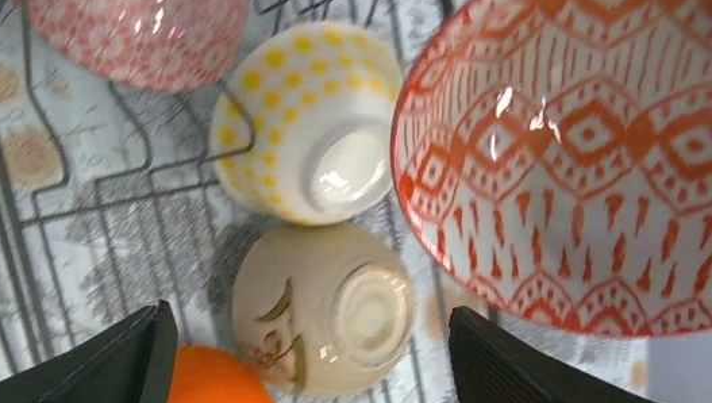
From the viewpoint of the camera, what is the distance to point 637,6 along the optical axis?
0.17 m

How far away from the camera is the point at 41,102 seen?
0.977 feet

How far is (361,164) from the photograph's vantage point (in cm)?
30.5

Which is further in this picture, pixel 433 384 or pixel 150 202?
pixel 433 384

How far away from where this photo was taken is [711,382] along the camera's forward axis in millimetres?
745

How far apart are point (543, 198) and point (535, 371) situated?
110mm

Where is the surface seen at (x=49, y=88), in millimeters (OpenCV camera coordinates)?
(-163, -60, 301)

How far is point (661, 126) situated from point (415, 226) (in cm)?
8.2

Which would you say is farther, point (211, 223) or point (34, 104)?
point (211, 223)

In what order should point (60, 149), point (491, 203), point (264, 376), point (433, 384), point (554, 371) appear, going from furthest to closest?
point (433, 384) > point (264, 376) > point (60, 149) > point (491, 203) > point (554, 371)

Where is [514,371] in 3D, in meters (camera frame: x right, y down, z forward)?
(0.027, 0.029, 0.100)

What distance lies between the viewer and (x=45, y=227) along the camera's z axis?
0.969 feet

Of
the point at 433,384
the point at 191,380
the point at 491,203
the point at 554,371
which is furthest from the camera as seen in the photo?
the point at 433,384

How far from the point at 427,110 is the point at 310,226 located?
0.18m

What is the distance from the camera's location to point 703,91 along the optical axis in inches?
6.99

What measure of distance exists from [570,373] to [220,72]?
0.762 ft

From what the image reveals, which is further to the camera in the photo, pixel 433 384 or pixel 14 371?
pixel 433 384

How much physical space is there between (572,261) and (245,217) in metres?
0.23

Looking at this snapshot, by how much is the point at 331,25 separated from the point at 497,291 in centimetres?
18.0

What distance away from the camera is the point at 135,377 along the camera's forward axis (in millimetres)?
113

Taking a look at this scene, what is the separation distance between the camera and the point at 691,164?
0.604 ft

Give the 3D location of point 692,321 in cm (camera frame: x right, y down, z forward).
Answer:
(9.7, 3.5, 17.2)

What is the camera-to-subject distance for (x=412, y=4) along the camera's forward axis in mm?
482
